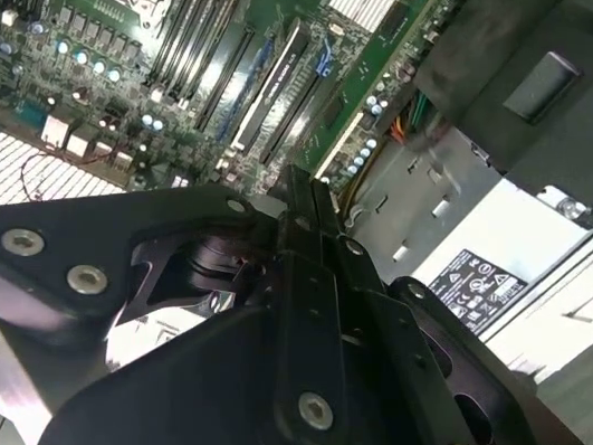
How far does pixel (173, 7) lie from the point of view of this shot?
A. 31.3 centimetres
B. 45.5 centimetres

A. 31.3 centimetres

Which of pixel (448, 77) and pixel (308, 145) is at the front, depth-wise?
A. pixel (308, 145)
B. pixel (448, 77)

B. pixel (448, 77)

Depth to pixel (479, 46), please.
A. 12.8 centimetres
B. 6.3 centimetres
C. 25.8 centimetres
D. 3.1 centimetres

C. 25.8 centimetres

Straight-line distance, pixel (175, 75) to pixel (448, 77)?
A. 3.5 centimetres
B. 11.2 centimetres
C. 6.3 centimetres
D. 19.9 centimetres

D. 19.9 centimetres

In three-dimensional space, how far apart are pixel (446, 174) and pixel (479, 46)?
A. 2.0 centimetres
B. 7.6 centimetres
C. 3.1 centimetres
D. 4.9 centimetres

B. 7.6 centimetres

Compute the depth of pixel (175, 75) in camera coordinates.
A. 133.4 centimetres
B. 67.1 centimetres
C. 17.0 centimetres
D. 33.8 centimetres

D. 33.8 centimetres

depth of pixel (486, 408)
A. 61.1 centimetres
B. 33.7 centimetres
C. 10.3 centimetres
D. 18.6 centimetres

C. 10.3 centimetres

